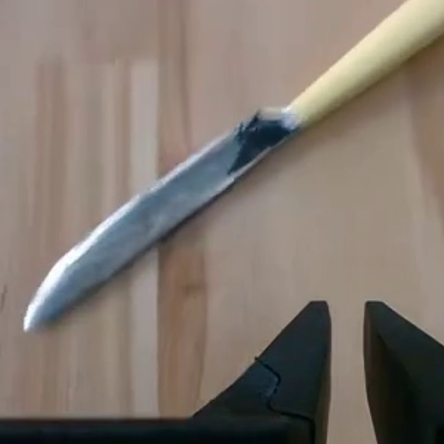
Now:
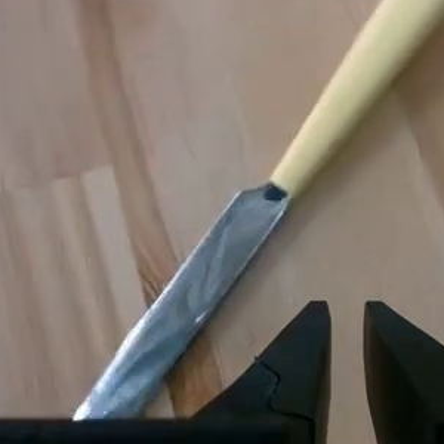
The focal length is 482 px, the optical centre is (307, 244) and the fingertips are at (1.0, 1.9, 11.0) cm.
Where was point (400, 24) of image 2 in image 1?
[434, 9]
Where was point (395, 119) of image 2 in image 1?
[398, 94]
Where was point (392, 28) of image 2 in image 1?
[426, 11]
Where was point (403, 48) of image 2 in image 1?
[427, 31]
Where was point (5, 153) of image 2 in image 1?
[69, 28]
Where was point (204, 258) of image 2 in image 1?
[216, 153]
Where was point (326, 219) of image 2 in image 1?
[321, 155]
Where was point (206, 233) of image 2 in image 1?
[222, 135]
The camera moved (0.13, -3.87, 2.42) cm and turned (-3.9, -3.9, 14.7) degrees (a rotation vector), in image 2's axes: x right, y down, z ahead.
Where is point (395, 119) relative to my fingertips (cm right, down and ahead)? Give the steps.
Same point in image 1: (398, 94)
Lens distortion: small
Corrected for the turn = (398, 94) rotated by (3.9, 3.9, -14.7) degrees = (388, 32)
Shift in y = 32 - 119 = -87 px
Pixels from centre = 32 - 244 = -212 px
Depth = (focal length × move down - pixels from centre × move ahead) / shift = (482 × (-3.87) - (-212) × 2.42) / (-87) = (-1865.34 - (-513.04)) / (-87) = -1352.3 / (-87) = 15.5 cm
Right of the camera = (x - centre x) × depth / focal length = (395 - 307) × 15.5 / 482 = 2.8 cm
Down from the camera = (y - centre y) × depth / focal length = (119 - 244) × 15.5 / 482 = -4.0 cm
From the fingertips = (right, down, depth) - fingertips = (2.8, -4.0, 15.5) - (1.0, 1.9, 11.0) = (1.8, -5.9, 4.5) cm
Between the fingers? no
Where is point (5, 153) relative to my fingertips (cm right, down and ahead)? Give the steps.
Same point in image 1: (69, 28)
Lens distortion: small
Corrected for the turn = (69, 28) rotated by (3.9, 3.9, -14.7) degrees = (52, 60)
Shift in y = 60 - 153 = -93 px
Pixels from centre = 60 - 244 = -184 px
Depth = (focal length × move down - pixels from centre × move ahead) / shift = (482 × (-3.87) - (-184) × 2.42) / (-93) = (-1865.34 - (-445.28)) / (-93) = -1420.06 / (-93) = 15.3 cm
Right of the camera = (x - centre x) × depth / focal length = (5 - 307) × 15.3 / 482 = -9.6 cm
Down from the camera = (y - centre y) × depth / focal length = (153 - 244) × 15.3 / 482 = -2.9 cm
From the fingertips = (right, down, depth) - fingertips = (-9.6, -2.9, 15.3) - (1.0, 1.9, 11.0) = (-10.6, -4.8, 4.3) cm
Between the fingers? no
